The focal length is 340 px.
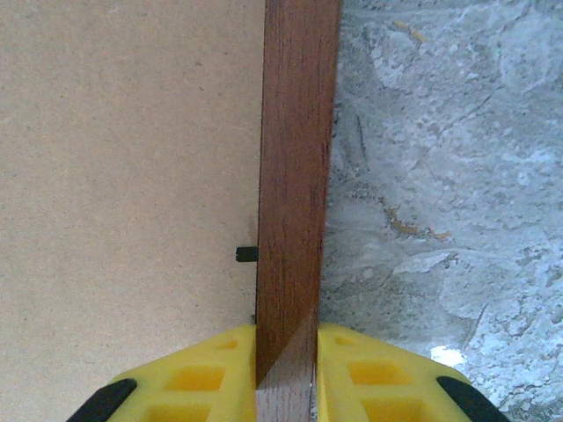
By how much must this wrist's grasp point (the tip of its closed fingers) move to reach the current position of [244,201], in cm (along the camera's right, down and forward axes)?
(-1.1, -3.8, 0.1)

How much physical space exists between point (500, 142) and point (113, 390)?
0.098 meters

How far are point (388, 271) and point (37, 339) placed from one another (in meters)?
0.116

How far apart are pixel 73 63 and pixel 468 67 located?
10.2cm

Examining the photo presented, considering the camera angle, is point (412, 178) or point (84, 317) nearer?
point (412, 178)

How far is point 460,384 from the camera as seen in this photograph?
61mm

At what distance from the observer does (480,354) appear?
94 mm

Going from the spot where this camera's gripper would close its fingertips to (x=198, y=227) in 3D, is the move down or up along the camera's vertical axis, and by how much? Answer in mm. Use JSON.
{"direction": "up", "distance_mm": 31}

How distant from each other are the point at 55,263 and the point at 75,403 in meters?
0.052

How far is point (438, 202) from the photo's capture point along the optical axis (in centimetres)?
8.7

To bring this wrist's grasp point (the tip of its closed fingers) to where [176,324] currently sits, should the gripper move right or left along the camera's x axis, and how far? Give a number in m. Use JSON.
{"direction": "left", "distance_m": 0.034}

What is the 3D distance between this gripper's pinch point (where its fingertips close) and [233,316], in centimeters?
1.9

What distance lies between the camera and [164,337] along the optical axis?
10.8 cm

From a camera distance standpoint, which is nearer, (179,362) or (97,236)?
(179,362)

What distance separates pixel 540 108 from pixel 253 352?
89mm

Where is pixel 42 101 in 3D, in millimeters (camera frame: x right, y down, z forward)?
(-68, -31, 97)

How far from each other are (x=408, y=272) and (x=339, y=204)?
0.087 feet

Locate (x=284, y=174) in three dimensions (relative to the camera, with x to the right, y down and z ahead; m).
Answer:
(0.000, -0.009, 0.080)

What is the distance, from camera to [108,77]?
9.3 centimetres

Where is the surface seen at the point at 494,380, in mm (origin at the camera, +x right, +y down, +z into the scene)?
(59, 47, 95)

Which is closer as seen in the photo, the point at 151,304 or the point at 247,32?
the point at 247,32

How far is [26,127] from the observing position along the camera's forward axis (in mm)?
99

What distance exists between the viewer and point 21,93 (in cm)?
9.7

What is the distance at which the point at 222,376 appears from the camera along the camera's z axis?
0.067 metres

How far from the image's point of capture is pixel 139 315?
0.107 m
